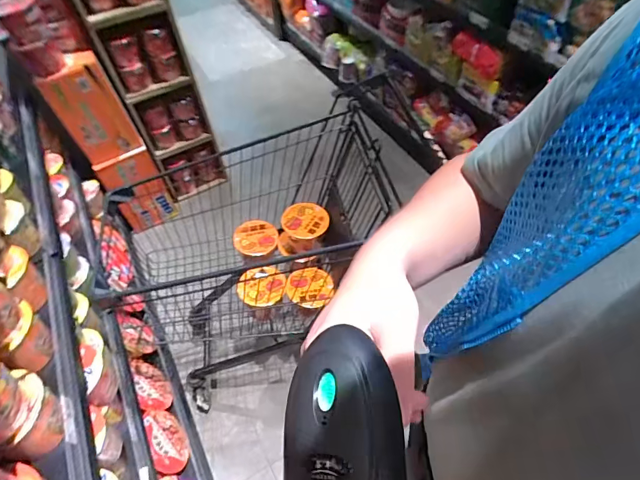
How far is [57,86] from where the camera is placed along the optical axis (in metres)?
1.331

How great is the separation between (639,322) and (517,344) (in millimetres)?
80

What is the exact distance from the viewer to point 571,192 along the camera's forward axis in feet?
0.796

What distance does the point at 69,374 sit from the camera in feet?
2.655

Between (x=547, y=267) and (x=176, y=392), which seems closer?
(x=547, y=267)

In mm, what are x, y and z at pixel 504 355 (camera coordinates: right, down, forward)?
(128, 80, 279)

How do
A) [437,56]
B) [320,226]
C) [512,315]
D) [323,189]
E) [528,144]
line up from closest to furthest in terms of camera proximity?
[512,315], [528,144], [320,226], [323,189], [437,56]

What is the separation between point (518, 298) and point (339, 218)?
34.64 inches

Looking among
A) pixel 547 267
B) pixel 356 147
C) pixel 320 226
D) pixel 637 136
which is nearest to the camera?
pixel 637 136

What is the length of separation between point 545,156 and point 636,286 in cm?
10.5

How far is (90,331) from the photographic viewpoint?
1.036 m

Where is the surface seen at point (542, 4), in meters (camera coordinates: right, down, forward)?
(0.636, -0.672, 1.151)

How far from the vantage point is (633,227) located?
0.205m

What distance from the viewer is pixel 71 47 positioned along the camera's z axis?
4.535ft

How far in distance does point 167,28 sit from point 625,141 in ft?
5.822

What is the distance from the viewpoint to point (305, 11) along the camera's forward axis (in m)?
2.174

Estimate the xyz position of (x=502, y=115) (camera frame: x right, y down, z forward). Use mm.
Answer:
(707, -482, 1561)

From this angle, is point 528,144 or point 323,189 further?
point 323,189

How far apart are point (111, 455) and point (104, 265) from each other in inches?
30.14

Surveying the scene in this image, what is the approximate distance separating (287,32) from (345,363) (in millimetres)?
2691

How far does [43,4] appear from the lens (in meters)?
1.312

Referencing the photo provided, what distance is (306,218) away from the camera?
1.140m

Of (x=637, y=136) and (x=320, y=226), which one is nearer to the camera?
(x=637, y=136)
